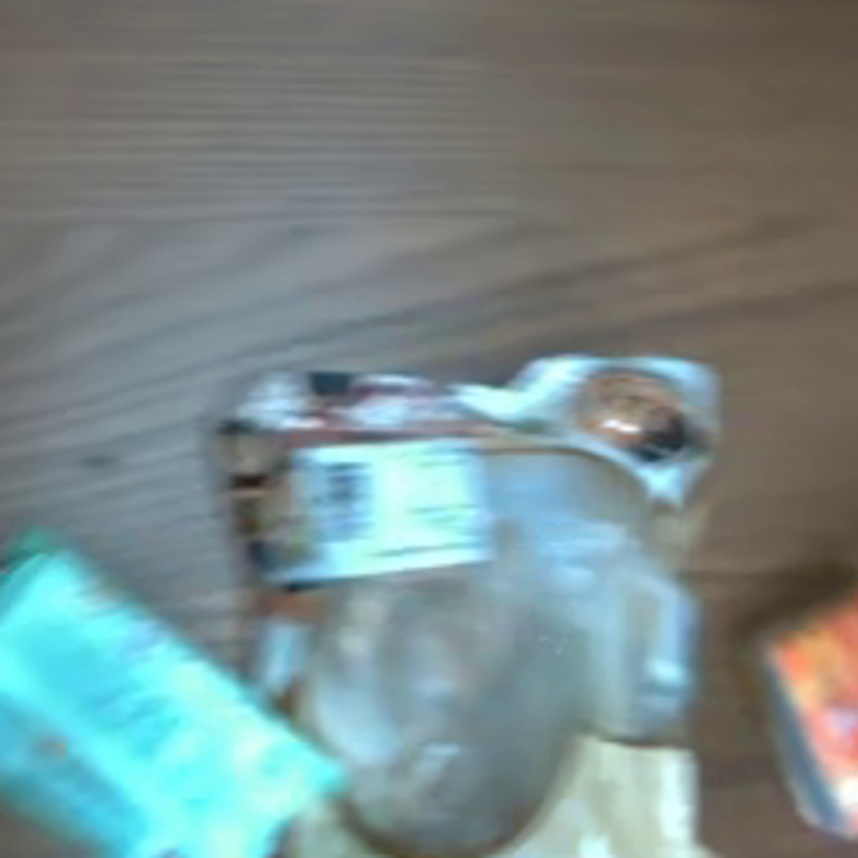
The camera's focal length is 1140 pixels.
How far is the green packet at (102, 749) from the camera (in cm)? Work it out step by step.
Real size ≈ 6.4 cm
Edges: (45, 823), (186, 645)
Size in pixels = sqrt((186 - 45)^2 + (823 - 645)^2) = 227 px
Distance from the camera = focal length * real size / size in pixels = 1140 * 6.4 / 227 = 32.1 cm
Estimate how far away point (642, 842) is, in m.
0.32
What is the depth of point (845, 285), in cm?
42.3
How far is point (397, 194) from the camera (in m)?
0.38
